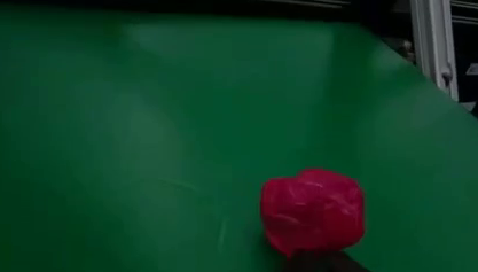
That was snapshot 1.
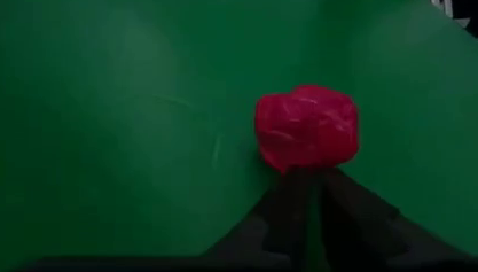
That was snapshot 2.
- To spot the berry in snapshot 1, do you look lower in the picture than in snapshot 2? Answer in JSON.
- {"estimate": "yes"}
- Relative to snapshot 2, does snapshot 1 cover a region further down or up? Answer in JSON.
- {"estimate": "up"}
